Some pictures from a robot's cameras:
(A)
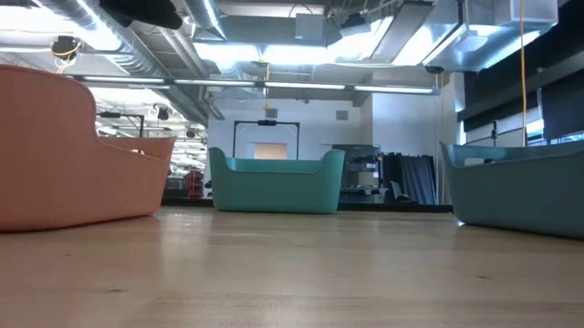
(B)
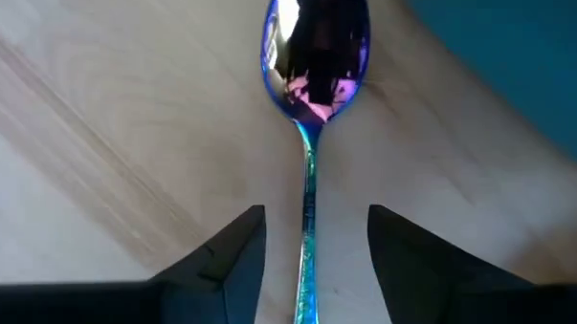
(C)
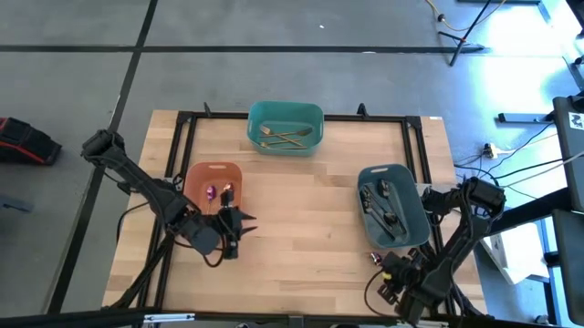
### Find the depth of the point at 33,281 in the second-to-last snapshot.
126 mm.

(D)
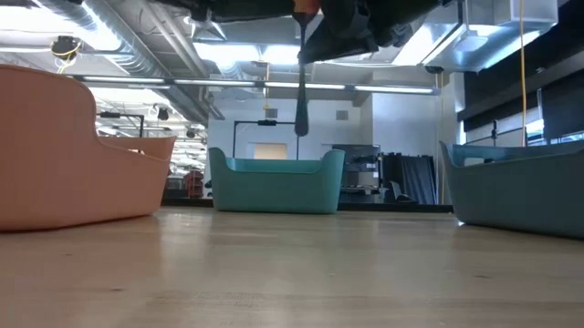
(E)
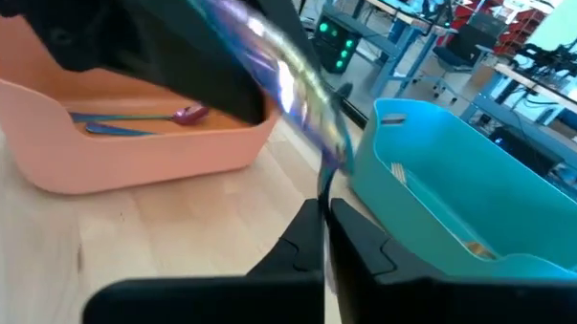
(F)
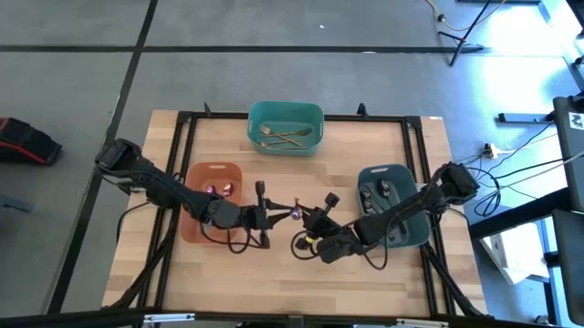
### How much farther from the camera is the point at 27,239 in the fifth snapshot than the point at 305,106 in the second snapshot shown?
136 mm.

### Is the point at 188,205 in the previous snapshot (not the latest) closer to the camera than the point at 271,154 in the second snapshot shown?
No.

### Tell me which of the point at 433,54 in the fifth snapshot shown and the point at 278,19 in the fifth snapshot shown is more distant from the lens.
The point at 433,54 in the fifth snapshot shown.

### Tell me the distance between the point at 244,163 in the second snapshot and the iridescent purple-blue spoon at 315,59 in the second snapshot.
47 mm.

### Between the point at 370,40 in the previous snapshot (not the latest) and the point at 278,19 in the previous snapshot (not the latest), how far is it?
3293 mm.

